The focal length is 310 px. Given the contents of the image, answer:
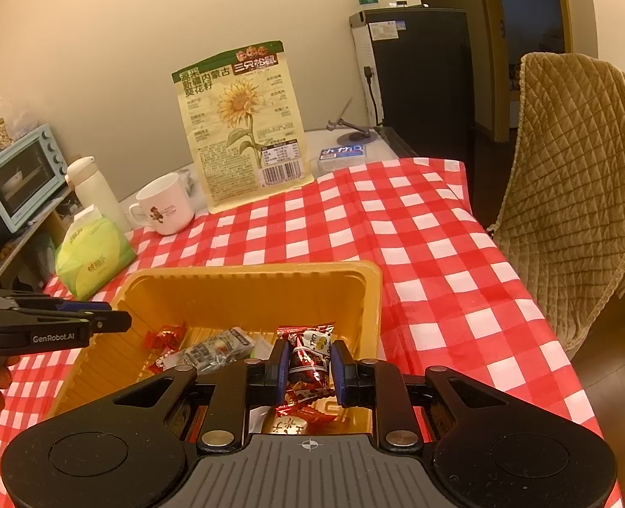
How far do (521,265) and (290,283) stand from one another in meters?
0.71

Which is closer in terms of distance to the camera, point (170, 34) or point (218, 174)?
point (218, 174)

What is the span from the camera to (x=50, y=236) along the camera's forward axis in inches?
36.52

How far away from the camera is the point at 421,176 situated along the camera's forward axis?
0.47 m

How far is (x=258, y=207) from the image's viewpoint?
1.620ft

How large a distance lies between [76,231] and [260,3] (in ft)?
3.09

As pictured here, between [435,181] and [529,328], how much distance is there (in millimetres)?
283

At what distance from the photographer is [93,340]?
9.73 inches

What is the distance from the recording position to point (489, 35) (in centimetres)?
166.1

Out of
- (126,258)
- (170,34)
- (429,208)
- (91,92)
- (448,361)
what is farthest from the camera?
(91,92)

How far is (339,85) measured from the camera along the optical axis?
3.375 feet

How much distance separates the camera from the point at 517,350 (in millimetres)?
219

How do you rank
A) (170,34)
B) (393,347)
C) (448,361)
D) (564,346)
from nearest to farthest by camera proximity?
(448,361)
(393,347)
(564,346)
(170,34)

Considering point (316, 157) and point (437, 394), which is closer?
point (437, 394)

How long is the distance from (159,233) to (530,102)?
32.91 inches

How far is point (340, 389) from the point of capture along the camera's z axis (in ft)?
0.30

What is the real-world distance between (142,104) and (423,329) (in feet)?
4.10

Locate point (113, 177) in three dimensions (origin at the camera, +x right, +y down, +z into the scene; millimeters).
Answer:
(-890, -356, 1180)

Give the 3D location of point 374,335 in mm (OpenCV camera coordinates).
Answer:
(40, 53, 197)

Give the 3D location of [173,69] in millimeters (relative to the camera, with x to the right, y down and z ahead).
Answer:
(-510, -692, 936)

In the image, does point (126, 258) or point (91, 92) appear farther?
point (91, 92)

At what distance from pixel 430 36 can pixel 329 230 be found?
68.2 centimetres

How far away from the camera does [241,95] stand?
1.506ft
